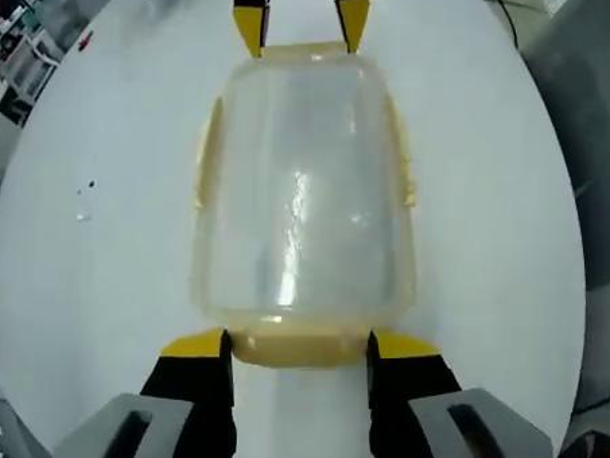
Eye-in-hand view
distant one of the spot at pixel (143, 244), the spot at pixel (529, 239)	The spot at pixel (143, 244)
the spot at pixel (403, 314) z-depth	20 cm
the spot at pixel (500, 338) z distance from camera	18 cm
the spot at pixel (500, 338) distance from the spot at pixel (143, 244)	36 cm
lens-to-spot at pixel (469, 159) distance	23 cm
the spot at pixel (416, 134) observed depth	24 cm
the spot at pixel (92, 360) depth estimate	25 cm
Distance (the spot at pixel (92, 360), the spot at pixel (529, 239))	49 cm
